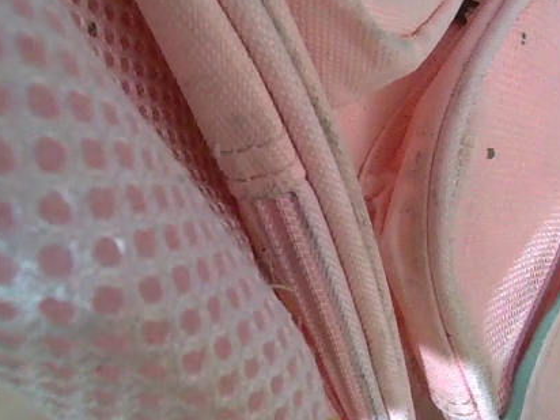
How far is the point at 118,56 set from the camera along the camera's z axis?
3.06 inches

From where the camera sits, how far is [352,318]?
0.320ft

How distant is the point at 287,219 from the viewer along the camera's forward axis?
0.087m

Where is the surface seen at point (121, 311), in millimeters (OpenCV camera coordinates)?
(-14, 9, 46)

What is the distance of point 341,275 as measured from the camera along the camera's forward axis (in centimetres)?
9.4

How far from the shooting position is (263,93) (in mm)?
79

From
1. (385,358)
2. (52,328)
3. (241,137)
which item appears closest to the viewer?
(52,328)

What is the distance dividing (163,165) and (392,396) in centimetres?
7.9

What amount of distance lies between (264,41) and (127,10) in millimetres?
20

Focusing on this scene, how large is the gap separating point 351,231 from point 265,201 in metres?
0.017

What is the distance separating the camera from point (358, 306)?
9.9cm

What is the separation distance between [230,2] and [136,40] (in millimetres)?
16

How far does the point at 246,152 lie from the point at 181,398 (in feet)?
0.135

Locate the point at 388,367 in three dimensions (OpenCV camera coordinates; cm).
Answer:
(2.2, 3.2, 10.7)

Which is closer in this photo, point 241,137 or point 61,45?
point 61,45

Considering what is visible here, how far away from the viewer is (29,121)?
0.138 ft

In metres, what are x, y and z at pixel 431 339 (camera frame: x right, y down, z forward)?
(0.040, 0.034, 0.140)

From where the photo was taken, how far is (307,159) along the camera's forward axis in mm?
84

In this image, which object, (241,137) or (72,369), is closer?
(72,369)

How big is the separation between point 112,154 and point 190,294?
0.015 meters

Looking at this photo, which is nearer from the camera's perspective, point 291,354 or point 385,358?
point 291,354

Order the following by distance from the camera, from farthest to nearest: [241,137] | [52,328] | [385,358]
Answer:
[385,358] → [241,137] → [52,328]

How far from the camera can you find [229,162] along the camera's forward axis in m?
0.083
